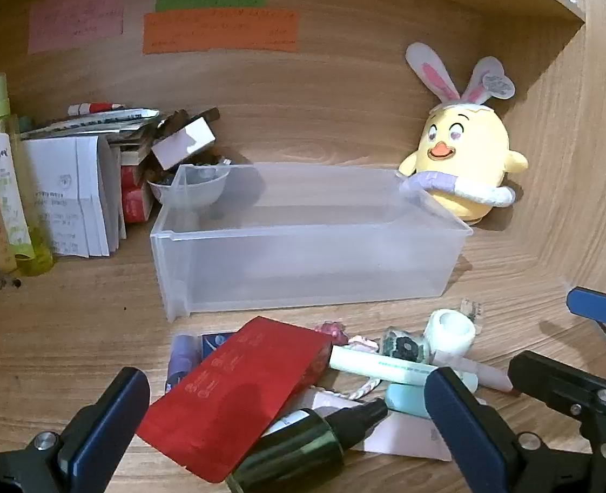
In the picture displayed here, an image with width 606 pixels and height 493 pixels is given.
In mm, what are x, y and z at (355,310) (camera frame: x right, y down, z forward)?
(45, 54, 278)

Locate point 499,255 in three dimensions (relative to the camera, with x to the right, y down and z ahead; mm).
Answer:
(262, 7, 388)

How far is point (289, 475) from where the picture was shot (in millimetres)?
119

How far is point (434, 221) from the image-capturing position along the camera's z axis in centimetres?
31.6

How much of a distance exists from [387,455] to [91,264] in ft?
1.071

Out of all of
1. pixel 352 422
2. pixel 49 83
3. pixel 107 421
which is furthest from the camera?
pixel 49 83

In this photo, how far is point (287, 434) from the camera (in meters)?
0.132

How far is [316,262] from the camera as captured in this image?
0.817ft

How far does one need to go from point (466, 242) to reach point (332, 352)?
0.295m

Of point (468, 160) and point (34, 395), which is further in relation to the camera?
point (468, 160)

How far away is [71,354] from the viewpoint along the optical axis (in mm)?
198

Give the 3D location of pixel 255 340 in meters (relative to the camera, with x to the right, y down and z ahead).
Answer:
(-0.029, 0.057, 0.196)

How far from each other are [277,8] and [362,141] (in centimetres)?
24.1

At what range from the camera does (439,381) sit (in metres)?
0.096

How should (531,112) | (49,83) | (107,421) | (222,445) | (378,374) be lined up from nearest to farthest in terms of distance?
(107,421)
(222,445)
(378,374)
(49,83)
(531,112)

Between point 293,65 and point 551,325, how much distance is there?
45.3 centimetres

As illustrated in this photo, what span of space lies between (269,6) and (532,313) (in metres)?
0.492

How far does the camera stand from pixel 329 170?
1.226ft

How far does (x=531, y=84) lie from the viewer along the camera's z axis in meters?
0.363

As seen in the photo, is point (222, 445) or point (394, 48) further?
point (394, 48)

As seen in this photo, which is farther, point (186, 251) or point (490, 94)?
point (490, 94)

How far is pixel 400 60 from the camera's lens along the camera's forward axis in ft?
1.450

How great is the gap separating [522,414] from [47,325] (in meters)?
0.390
